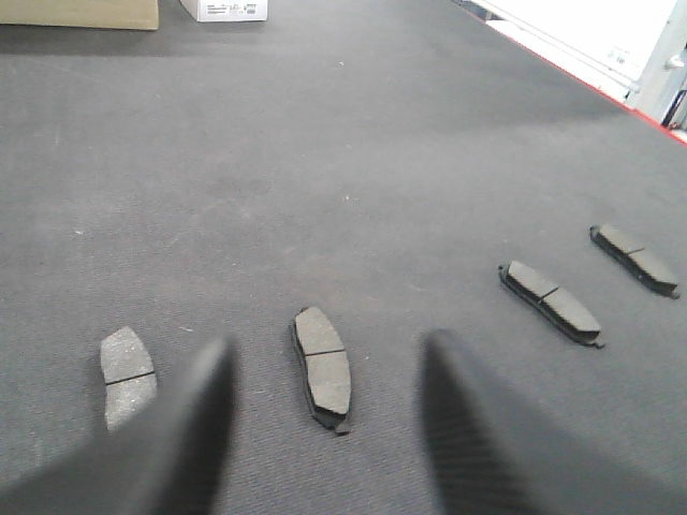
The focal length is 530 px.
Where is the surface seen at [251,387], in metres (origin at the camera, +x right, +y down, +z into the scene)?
(-0.058, 0.114, 0.395)

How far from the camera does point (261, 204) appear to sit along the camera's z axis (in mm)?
572

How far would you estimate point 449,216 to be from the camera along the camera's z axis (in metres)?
0.604

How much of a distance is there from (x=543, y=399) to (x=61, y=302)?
0.394m

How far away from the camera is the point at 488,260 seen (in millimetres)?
551

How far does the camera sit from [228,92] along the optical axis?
78.0 cm

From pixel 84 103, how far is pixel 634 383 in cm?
69.4

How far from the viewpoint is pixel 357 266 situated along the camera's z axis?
0.515m

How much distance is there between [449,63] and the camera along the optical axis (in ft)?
3.321

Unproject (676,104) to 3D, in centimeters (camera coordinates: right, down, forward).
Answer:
(62.4, -23.4, 95.7)

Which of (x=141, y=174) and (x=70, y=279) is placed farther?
(x=141, y=174)

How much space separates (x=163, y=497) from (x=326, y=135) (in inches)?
26.30

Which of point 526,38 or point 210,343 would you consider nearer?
point 210,343

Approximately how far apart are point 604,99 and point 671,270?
19.52 inches

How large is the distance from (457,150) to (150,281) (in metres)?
0.457

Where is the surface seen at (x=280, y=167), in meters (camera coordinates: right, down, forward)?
(-0.059, -0.080, 0.637)

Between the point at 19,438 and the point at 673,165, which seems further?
the point at 673,165

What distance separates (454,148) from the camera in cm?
73.9

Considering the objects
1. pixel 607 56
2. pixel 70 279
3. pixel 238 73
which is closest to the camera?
pixel 70 279

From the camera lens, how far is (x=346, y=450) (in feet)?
1.208

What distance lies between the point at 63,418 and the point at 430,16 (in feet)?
3.836

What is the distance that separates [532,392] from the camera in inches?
16.80

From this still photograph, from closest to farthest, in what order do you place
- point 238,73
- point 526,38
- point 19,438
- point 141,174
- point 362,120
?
1. point 19,438
2. point 141,174
3. point 362,120
4. point 238,73
5. point 526,38
